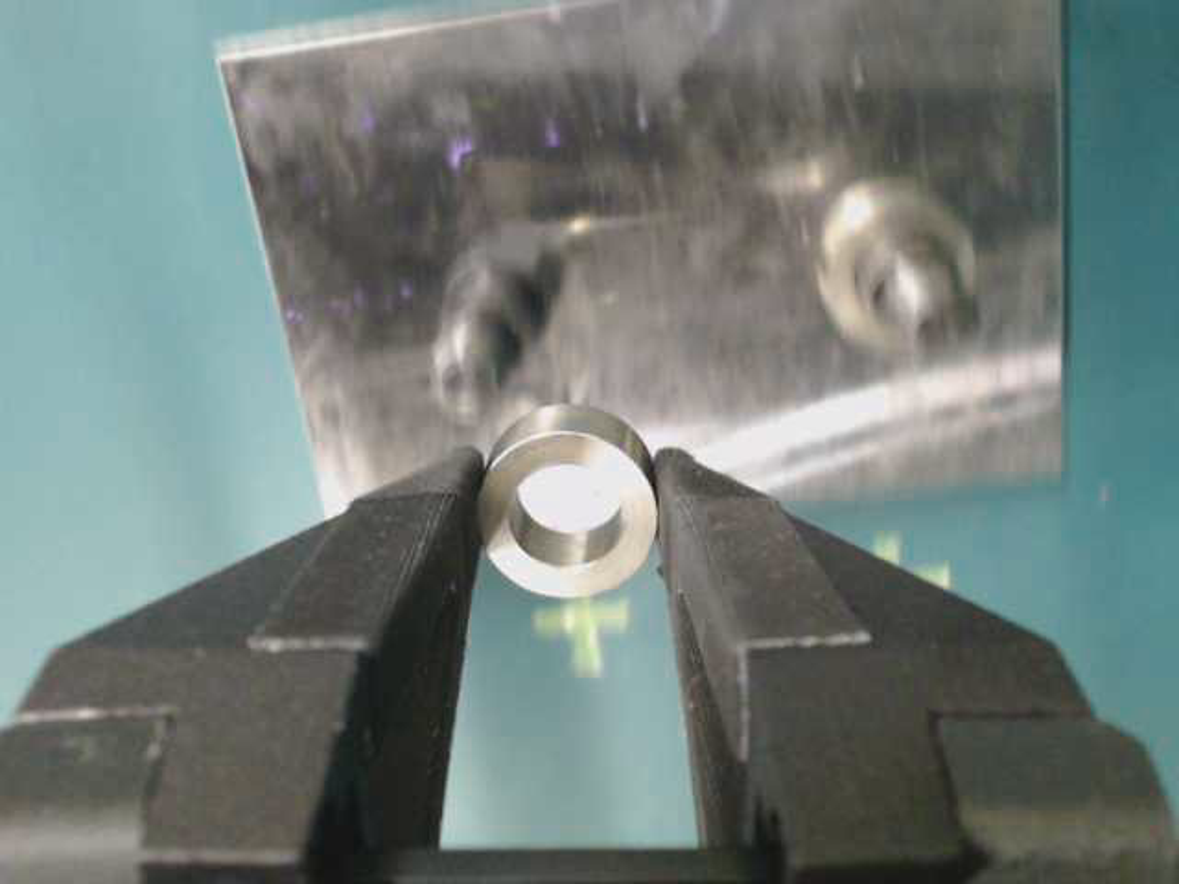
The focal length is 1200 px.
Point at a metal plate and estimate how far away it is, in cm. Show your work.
Position in the image: (647, 240)
Endpoints: (267, 263), (1062, 237)
Size in the image = √((1062 − 267)² + (263 − 237)²) = 795 px
Real size ≈ 14.9 cm
Distance from the camera = focal length × real size ÷ size in the image = 1200 × 14.9 ÷ 795 = 22.5 cm
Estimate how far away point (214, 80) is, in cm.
24.0
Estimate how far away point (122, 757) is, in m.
0.079
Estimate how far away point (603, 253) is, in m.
0.225
